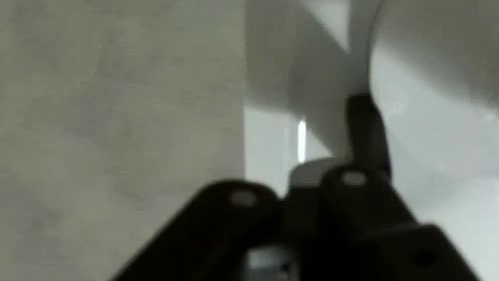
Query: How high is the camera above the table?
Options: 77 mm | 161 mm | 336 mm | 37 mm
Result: 336 mm
